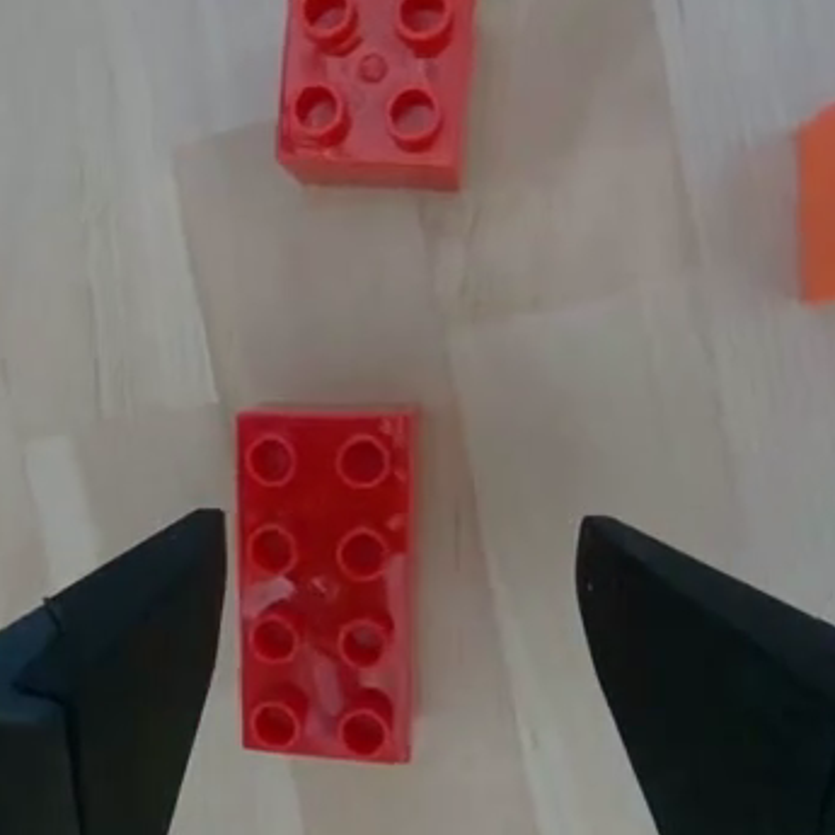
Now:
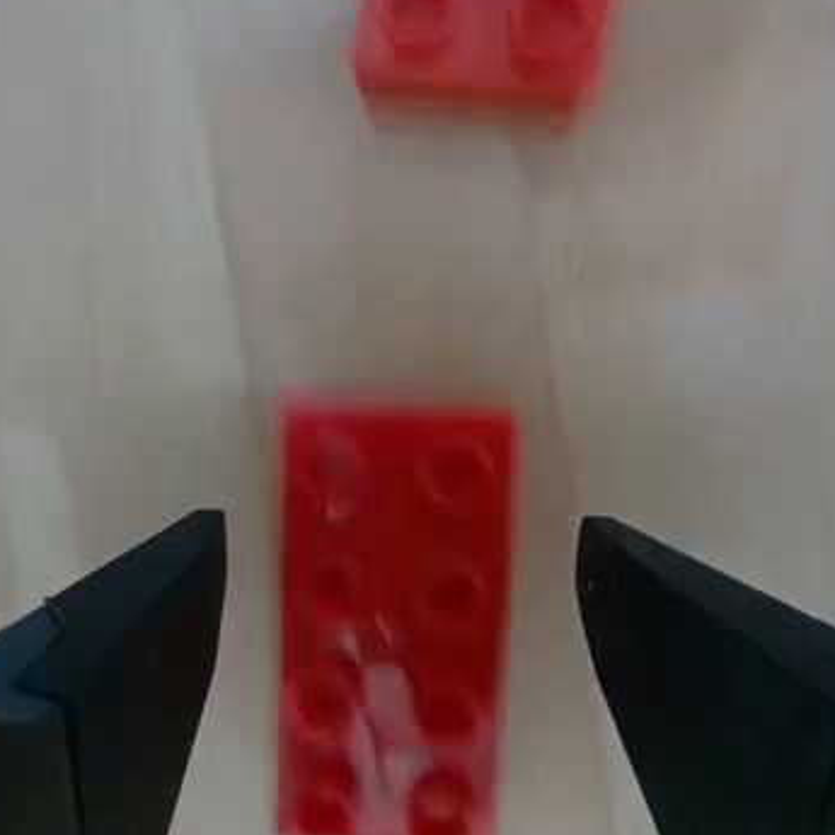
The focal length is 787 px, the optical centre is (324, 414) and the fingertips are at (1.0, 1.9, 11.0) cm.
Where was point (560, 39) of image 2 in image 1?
[430, 125]
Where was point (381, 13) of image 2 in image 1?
[289, 113]
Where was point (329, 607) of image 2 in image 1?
[274, 570]
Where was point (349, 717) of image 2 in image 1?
[295, 653]
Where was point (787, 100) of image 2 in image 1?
[622, 159]
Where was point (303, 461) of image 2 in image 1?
[250, 457]
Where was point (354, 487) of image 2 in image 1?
[288, 480]
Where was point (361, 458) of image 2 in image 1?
[296, 453]
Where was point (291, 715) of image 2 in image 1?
[249, 651]
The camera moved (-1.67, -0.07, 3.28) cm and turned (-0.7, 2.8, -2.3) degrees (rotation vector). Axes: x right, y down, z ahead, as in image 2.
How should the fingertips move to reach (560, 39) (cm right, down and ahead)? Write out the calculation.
Same point in image 1: (430, 125)
Lens distortion: small
With the camera's turn undone = (430, 125) rotated by (0.7, -2.8, 2.3) degrees = (403, 119)
Shift in x = 403 - 560 = -157 px
Pixels from centre = 403 - 324 = 79 px
Depth = (focal length · move right - pixels from centre · move ahead) / shift = (787 · (-1.67) - 79 · 3.28) / (-157) = (-1314.29 - 259.12) / (-157) = -1573.41 / (-157) = 10.0 cm
Right of the camera = (x - centre x) · depth / focal length = (560 - 324) · 10.0 / 787 = 3.0 cm
Down from the camera = (y - centre y) · depth / focal length = (39 - 414) · 10.0 / 787 = -4.8 cm
From the fingertips = (right, down, depth) - fingertips = (3.0, -4.8, 10.0) - (1.0, 1.9, 11.0) = (2.0, -6.7, -1.0) cm
Would closing now pinch that exact spot? no
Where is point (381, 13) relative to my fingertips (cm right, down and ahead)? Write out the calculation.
Same point in image 1: (289, 113)
Lens distortion: small
With the camera's turn undone = (289, 113) rotated by (0.7, -2.8, 2.3) degrees = (263, 99)
Shift in x = 263 - 381 = -118 px
Pixels from centre = 263 - 324 = -61 px
Depth = (focal length · move right - pixels from centre · move ahead) / shift = (787 · (-1.67) - (-61) · 3.28) / (-118) = (-1314.29 - (-200.08)) / (-118) = -1114.21 / (-118) = 9.4 cm
Right of the camera = (x - centre x) · depth / focal length = (381 - 324) · 9.4 / 787 = 0.7 cm
Down from the camera = (y - centre y) · depth / focal length = (13 - 414) · 9.4 / 787 = -4.8 cm
From the fingertips = (right, down, depth) - fingertips = (0.7, -4.8, 9.4) - (1.0, 1.9, 11.0) = (-0.3, -6.7, -1.6) cm
Would closing now pinch that exact spot? no
